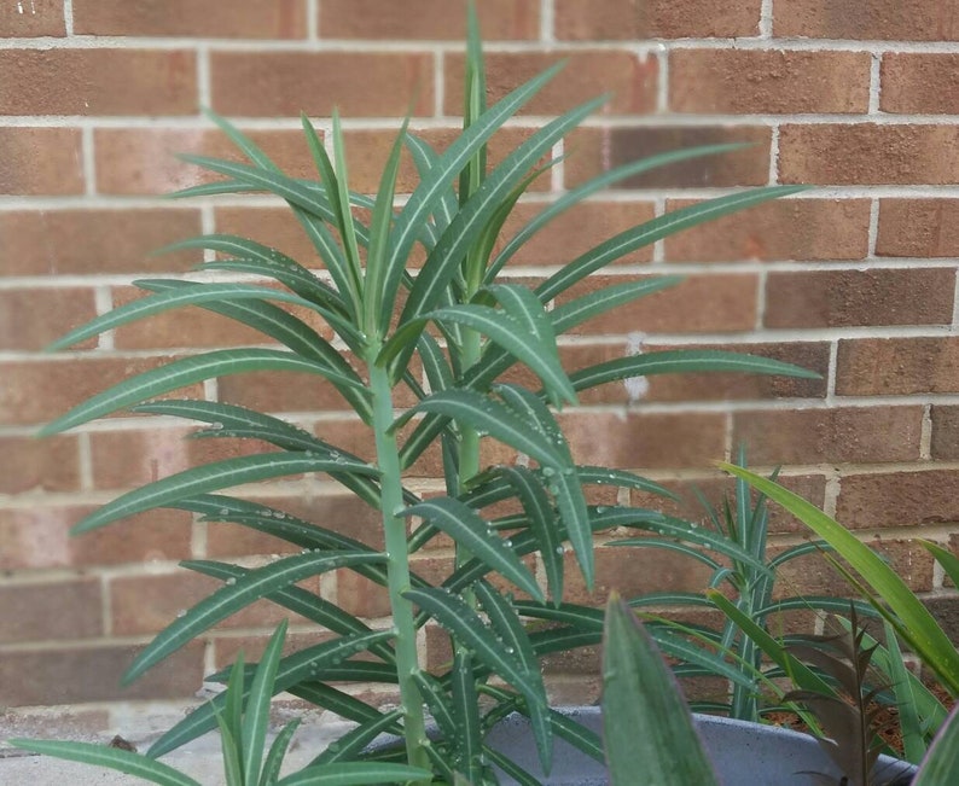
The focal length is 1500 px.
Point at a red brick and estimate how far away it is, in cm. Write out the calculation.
Pixel: (321, 83)
Endpoints: (213, 83), (430, 83)
Span in the image = 430 - 213 = 217 px
True span ~ 19.9 cm
Depth = focal length * true span / span in the image = 1500 * 19.9 / 217 = 137.6 cm
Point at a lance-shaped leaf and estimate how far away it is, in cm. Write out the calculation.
Pixel: (187, 378)
Endpoints: (40, 431), (361, 385)
Span in the image = sqrt((361 - 40)**2 + (431 - 385)**2) = 324 px
True span ~ 17.9 cm
Depth = focal length * true span / span in the image = 1500 * 17.9 / 324 = 82.9 cm
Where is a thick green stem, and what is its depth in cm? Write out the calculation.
Pixel: (397, 566)
Endpoints: (372, 353), (419, 766)
Span in the image = sqrt((419 - 372)**2 + (766 - 353)**2) = 416 px
True span ~ 26.7 cm
Depth = focal length * true span / span in the image = 1500 * 26.7 / 416 = 96.3 cm
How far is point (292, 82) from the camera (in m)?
1.370
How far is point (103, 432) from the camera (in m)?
1.422
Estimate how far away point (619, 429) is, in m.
1.491
